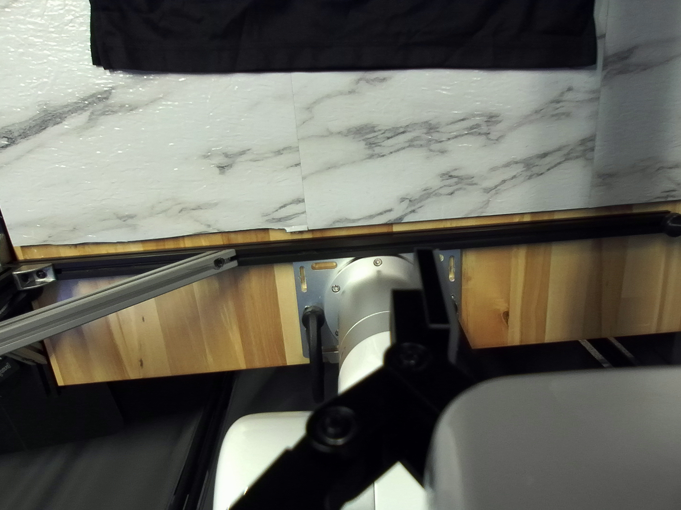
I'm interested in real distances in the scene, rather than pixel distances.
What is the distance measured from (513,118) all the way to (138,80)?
36.7 cm

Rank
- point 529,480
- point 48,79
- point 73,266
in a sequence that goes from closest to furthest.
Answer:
1. point 529,480
2. point 48,79
3. point 73,266

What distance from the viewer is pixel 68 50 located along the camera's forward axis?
0.472 m

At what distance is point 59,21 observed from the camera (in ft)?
1.521

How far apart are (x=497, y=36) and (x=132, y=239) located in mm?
421

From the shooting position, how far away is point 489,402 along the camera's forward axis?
0.075 meters

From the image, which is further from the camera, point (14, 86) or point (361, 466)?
point (14, 86)

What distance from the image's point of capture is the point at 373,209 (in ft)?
1.737

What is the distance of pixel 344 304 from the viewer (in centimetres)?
52.6

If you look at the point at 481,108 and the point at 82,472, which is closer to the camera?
the point at 481,108

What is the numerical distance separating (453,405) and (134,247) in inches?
20.52

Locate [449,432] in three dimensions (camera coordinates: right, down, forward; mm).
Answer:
(16, 27, 73)

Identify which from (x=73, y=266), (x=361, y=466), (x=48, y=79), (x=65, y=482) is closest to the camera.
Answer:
(x=361, y=466)

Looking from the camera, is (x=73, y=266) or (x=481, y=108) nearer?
(x=481, y=108)

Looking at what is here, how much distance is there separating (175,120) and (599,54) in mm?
421

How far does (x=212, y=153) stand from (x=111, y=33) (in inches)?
5.25

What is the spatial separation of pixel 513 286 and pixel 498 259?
0.041 meters

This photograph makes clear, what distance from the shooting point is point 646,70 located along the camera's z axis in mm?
483

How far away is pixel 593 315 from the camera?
0.580m

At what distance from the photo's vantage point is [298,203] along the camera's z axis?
1.727ft

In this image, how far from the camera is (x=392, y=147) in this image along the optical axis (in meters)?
0.507

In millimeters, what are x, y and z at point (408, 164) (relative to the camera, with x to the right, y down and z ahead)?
(71, -94, 513)

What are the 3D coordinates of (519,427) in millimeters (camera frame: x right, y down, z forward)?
(26, 25, 70)
